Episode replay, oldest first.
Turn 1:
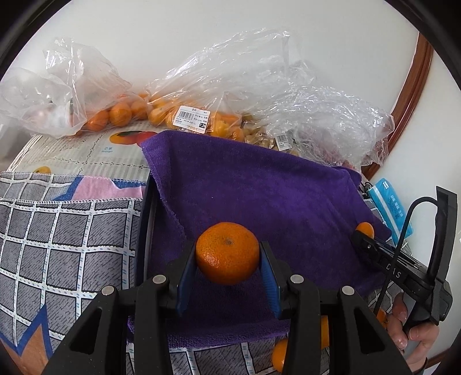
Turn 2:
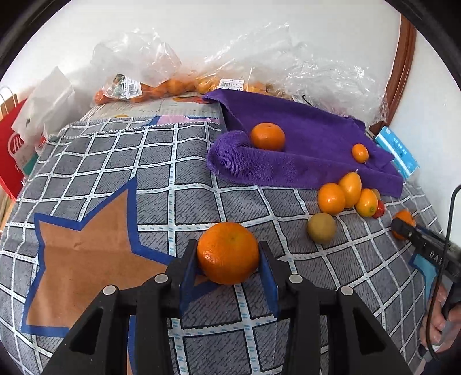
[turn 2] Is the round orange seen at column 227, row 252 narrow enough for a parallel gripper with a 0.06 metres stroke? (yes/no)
yes
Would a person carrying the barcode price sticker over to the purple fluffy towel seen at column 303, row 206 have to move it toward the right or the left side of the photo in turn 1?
right
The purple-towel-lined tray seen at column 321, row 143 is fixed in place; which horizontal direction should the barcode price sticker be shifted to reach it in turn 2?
right
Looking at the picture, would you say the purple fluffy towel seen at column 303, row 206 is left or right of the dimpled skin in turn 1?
right
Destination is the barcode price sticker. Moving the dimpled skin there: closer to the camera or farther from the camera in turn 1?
farther
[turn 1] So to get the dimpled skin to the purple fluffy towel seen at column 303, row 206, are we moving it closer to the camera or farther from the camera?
farther
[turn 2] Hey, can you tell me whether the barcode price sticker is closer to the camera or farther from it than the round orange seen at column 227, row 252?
farther
